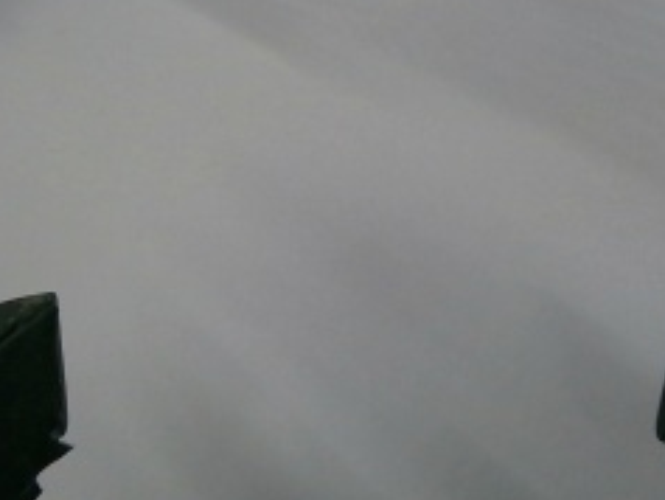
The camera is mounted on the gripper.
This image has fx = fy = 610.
is the spot at pixel [57, 254] closer than 0.073 meters to the camera
Yes or no?
=> No.
Give me the depth of the spot at pixel [629, 467].
=> About 0.124 meters.
Give the depth of the spot at pixel [587, 240] relative to the camera.
=> About 0.159 meters.
Please report the distance between the lens and the spot at pixel [276, 147].
=> About 0.192 meters.
checking depth order, the spot at pixel [652, 276] or the spot at pixel [601, 139] nearer the camera?
=> The spot at pixel [652, 276].
